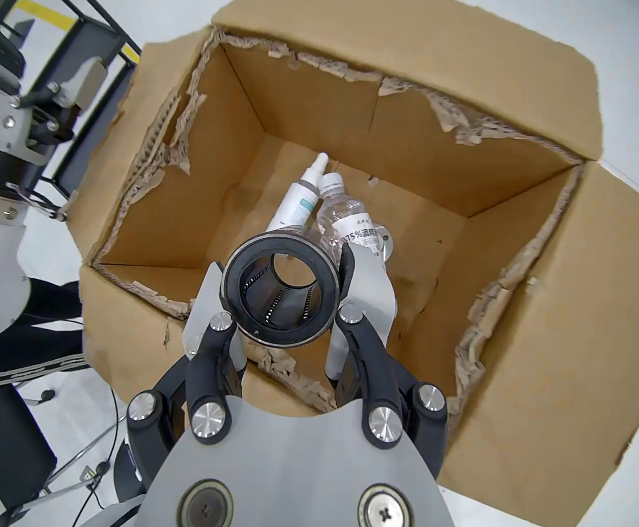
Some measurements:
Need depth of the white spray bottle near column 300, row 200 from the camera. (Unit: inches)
11.2 in
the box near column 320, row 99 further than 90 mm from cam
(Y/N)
Y
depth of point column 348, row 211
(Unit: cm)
25.3 cm
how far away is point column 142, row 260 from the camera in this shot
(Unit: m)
0.227 m
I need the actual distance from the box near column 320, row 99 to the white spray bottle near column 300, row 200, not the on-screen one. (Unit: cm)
10.7 cm
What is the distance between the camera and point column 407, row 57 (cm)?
16.5 cm
